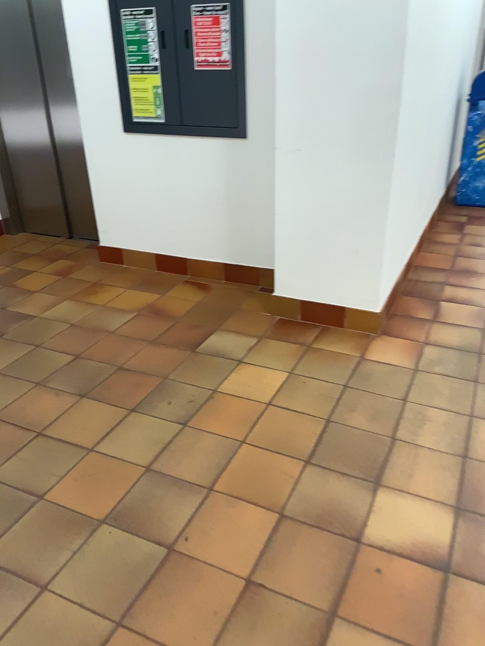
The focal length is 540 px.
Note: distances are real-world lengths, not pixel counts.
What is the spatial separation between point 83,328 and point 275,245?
1.09 meters

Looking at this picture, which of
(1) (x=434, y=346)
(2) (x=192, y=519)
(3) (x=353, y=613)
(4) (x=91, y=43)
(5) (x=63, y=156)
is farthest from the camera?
(5) (x=63, y=156)

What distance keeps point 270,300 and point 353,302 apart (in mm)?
527

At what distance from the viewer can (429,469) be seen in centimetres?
183

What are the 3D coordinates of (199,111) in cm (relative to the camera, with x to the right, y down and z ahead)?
(-23, -112, 294)

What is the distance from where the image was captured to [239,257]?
3.26 m

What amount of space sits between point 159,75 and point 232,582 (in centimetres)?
256

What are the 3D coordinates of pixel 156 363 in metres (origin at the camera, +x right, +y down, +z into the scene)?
(-0.39, 0.22, 2.48)

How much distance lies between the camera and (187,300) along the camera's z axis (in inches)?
121

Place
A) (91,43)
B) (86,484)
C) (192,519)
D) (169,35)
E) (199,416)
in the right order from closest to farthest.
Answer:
(192,519)
(86,484)
(199,416)
(169,35)
(91,43)

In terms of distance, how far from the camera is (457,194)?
14.9 feet

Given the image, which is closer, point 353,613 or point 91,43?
point 353,613

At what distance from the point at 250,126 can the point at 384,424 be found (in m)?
1.72

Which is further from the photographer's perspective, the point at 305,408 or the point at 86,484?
the point at 305,408

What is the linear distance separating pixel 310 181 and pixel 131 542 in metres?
1.71

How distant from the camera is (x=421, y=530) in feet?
5.31

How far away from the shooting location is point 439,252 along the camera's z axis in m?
3.66

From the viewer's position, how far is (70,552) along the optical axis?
157 centimetres

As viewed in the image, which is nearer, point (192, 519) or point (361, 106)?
point (192, 519)

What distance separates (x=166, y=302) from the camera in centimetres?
306

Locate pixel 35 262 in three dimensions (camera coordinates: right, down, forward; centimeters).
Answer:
(-143, -37, 373)

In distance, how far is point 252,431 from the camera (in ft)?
6.66

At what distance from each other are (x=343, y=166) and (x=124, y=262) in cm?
175
